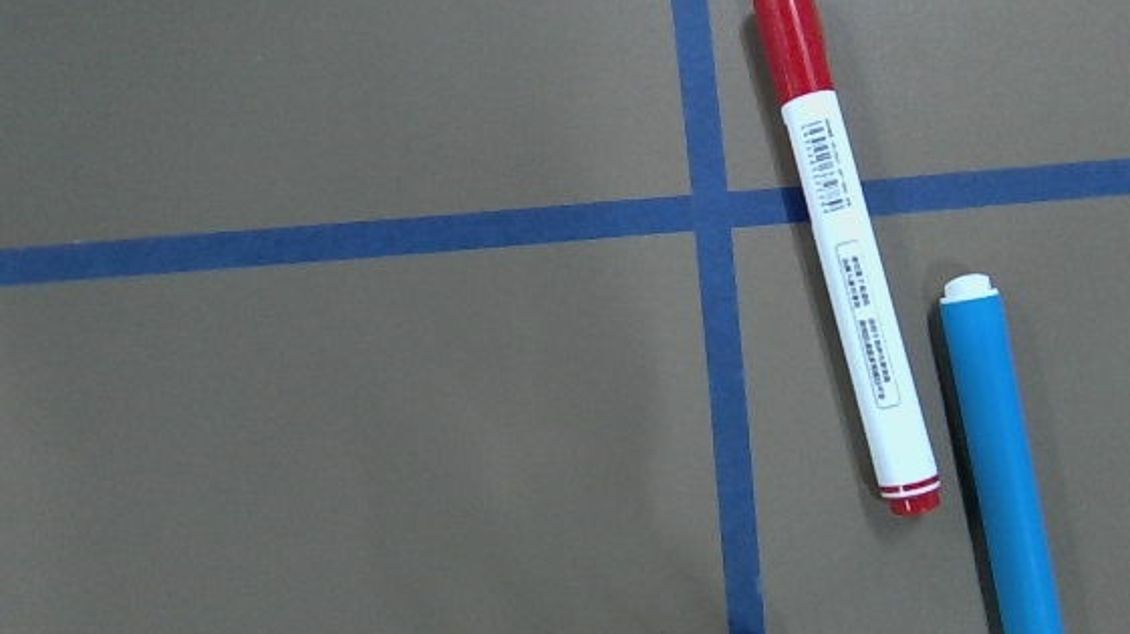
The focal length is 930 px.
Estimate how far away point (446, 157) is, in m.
0.252
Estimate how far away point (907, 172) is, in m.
0.255
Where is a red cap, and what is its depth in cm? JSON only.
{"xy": [790, 23], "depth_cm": 24.3}
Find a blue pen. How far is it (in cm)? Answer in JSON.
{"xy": [973, 317], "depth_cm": 24.2}
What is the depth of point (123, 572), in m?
0.247
